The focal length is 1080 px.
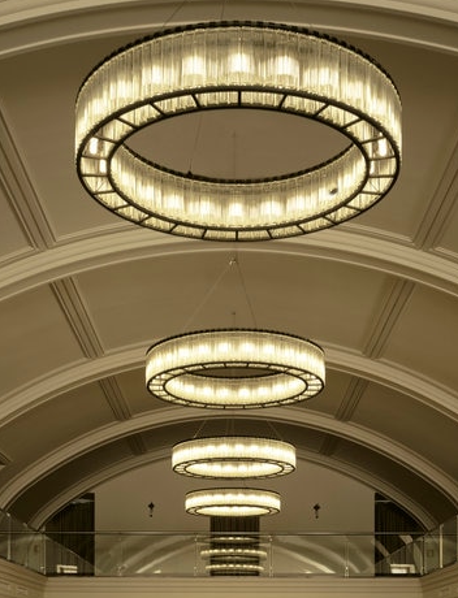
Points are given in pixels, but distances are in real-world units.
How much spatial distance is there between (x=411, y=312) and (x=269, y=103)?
395 inches

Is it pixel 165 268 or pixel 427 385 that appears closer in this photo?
pixel 165 268

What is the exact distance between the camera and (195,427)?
27.1 m

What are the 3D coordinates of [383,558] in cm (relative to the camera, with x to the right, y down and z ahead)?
(339, 571, 2372)

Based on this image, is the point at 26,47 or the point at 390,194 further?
the point at 390,194

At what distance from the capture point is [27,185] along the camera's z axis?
40.0 ft

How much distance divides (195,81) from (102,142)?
1410 millimetres

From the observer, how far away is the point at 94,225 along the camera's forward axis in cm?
1363

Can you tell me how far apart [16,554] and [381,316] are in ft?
28.7

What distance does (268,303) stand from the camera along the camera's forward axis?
1701 cm

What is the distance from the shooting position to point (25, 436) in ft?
72.8

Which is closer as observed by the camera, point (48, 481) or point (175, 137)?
point (175, 137)

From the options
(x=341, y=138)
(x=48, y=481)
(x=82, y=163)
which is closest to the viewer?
(x=82, y=163)

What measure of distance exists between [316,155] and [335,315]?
5806 millimetres

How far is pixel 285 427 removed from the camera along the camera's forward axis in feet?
88.6

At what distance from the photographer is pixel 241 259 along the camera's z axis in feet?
50.1

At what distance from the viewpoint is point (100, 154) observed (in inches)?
318

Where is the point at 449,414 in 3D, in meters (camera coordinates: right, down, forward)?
(3.87, 2.02, 18.97)

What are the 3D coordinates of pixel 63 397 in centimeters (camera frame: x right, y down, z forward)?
(-325, 193, 2120)

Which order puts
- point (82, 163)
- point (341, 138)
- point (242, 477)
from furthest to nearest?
point (242, 477)
point (341, 138)
point (82, 163)

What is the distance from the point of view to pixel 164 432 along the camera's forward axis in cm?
2738

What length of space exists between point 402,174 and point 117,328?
707cm

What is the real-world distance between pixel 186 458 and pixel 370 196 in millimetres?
9398
